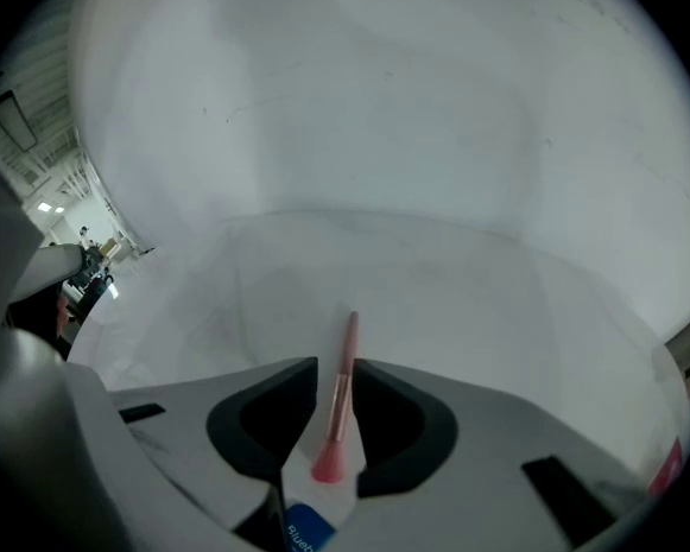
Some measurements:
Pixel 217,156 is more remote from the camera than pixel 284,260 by 2.0 inches.
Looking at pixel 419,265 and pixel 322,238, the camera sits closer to pixel 419,265.
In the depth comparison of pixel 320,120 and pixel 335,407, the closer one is pixel 335,407.
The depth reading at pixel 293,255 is 8.1 inches.
